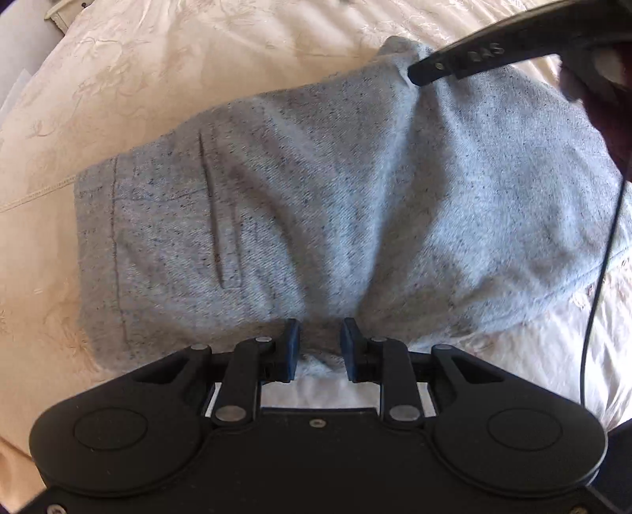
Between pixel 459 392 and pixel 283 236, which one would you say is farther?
pixel 283 236

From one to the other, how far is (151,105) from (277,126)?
0.177 m

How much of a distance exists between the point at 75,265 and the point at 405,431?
11.25 inches

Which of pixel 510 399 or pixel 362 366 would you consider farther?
pixel 362 366

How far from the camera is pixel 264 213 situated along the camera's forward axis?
16.9cm

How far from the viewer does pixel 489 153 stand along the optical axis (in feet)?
0.598

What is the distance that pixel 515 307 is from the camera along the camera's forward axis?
16.3 cm

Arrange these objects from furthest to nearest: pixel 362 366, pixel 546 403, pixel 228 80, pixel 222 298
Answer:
1. pixel 228 80
2. pixel 222 298
3. pixel 362 366
4. pixel 546 403

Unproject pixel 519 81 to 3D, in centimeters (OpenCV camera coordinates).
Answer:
(18.0, -15.9, 18.1)

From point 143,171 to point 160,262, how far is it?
0.245 feet

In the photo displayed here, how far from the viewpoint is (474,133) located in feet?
0.595

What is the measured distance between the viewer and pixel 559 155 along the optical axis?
0.594ft

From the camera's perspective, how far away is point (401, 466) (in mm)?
45

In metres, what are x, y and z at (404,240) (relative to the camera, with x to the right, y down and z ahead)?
(0.052, -0.011, 0.174)

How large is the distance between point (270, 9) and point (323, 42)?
0.111 meters

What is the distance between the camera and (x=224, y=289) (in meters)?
0.164

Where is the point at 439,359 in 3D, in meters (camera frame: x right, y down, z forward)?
(0.038, 0.032, 0.085)

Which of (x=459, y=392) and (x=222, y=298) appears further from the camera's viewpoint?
(x=222, y=298)

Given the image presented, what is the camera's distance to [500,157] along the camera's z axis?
183mm

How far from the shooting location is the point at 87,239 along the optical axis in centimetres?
17.3

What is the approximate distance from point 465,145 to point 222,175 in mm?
166

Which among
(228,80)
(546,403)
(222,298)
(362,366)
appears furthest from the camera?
(228,80)

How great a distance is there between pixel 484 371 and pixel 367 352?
0.142 feet
